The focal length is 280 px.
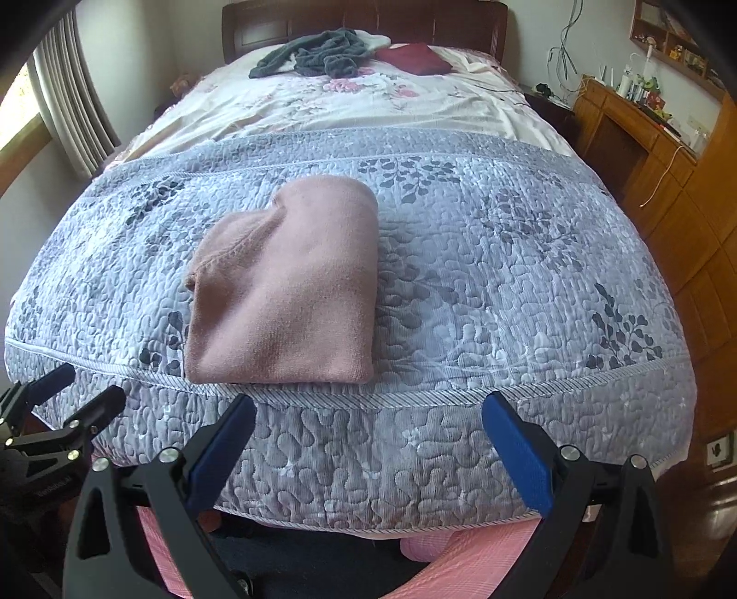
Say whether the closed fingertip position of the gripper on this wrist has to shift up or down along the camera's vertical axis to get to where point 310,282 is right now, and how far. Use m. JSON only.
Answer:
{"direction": "up", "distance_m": 0.067}

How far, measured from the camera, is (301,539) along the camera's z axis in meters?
0.573

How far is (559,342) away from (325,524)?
1.151 feet

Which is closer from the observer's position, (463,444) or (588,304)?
(463,444)

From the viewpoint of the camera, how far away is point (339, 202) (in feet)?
1.050

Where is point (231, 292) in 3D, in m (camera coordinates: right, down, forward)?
(-0.156, -0.024, 0.292)

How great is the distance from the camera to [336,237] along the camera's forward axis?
294mm

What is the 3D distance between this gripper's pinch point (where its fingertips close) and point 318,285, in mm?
164

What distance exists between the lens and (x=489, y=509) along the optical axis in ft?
0.759

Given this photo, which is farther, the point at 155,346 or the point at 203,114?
the point at 203,114

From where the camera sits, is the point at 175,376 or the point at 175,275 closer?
the point at 175,376

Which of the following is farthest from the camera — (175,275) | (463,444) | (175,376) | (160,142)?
(160,142)

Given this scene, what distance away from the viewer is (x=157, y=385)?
28.7 centimetres

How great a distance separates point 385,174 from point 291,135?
12.95 inches

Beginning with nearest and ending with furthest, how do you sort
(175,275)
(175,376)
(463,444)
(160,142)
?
(463,444) → (175,376) → (175,275) → (160,142)

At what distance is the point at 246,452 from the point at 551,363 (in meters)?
0.367

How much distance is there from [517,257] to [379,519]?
1.270ft

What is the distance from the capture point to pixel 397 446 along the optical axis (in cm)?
27.0

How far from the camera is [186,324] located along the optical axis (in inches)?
13.00

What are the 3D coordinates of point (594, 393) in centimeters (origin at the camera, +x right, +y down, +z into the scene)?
(28.8, 10.1, 26.4)

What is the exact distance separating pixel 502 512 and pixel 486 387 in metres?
0.149

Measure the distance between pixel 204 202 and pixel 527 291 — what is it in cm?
60.5

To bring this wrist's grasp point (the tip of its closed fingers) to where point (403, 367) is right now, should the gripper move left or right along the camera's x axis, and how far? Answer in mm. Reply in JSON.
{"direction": "right", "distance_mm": 37}

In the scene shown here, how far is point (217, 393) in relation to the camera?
0.291m

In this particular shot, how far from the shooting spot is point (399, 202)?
1.455 feet

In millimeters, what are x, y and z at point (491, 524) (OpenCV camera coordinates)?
(136, 234, 228)

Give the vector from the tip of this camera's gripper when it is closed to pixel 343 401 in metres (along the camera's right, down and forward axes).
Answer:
(-0.028, 0.057, 0.165)
